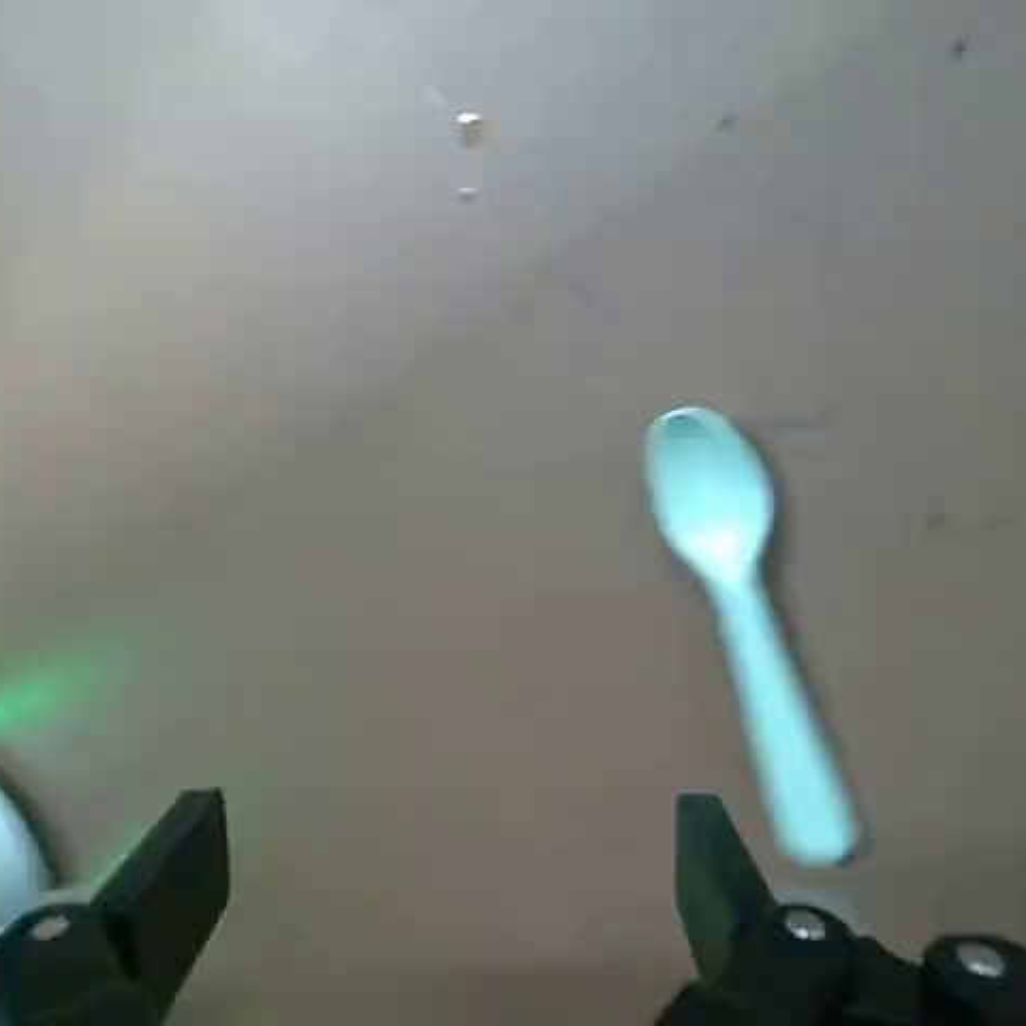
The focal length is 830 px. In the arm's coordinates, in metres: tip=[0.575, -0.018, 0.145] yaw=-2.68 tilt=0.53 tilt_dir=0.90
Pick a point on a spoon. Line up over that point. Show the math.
Spoon: pixel (744, 618)
Going straight down, the gripper lands at: (678, 557)
Error right in the image ≈ 0.024 m
Error up in the image ≈ -0.015 m
Image right, in the arm's axes = (cos(yaw), sin(yaw)) = (cos(-2.68), sin(-2.68)) = (-0.895, -0.445)
Image up, in the arm's axes = (-sin(yaw), cos(yaw)) = (0.445, -0.895)
Move = error right * image right + error up * image up = 0.024 * (-0.895, -0.445) + (-0.015) * (0.445, -0.895) = (-0.028, 0.003) m
New position = tip + move = (0.575, -0.018) + (-0.028, 0.003) = (0.547, -0.015) m
Length of the move = sqrt((-0.028)^2 + 0.003^2) = 0.028 m
Already lined up (within 0.02 m)? 0.028 >= 0.02, so no
